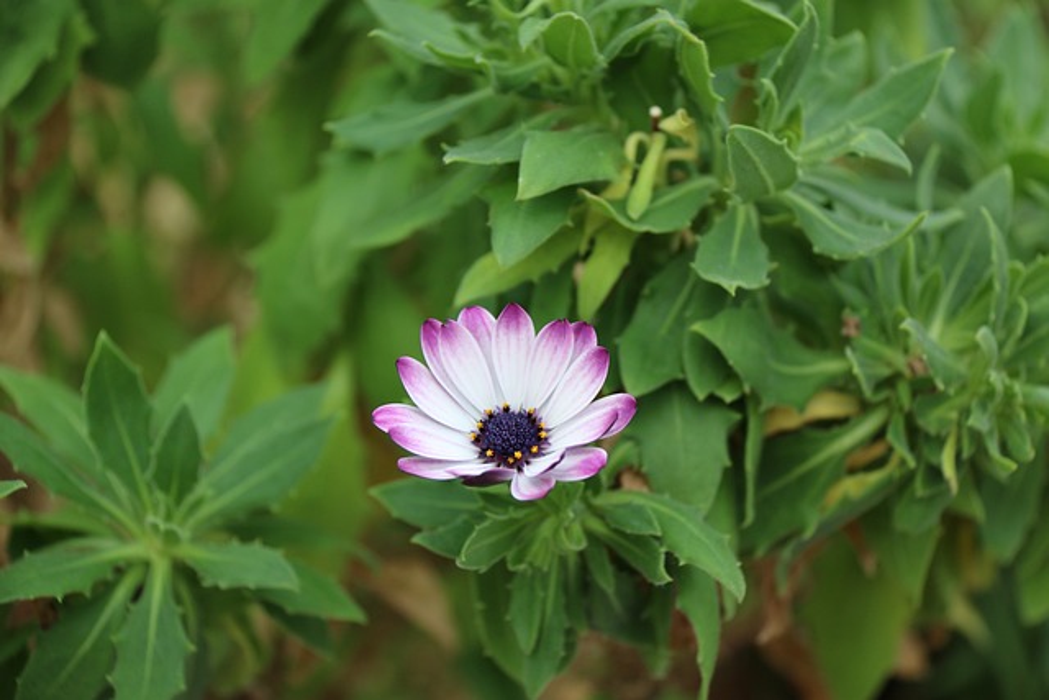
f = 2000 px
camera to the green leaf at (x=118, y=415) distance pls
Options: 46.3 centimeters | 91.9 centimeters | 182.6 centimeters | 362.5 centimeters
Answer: 46.3 centimeters
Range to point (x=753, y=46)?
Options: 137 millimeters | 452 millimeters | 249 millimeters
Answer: 452 millimeters
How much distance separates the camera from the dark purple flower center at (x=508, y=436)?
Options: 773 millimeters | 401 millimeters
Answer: 401 millimeters
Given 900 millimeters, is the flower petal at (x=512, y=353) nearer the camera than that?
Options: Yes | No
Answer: Yes
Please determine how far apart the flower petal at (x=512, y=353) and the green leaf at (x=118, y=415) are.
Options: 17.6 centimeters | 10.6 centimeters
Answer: 10.6 centimeters
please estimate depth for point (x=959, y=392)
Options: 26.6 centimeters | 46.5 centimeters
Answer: 46.5 centimeters
